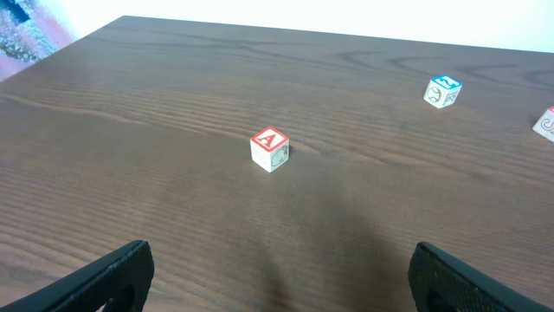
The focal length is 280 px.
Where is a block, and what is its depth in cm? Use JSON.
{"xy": [270, 141], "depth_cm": 28.8}
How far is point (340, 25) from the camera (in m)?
0.560
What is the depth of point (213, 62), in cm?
47.4
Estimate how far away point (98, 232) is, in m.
0.251
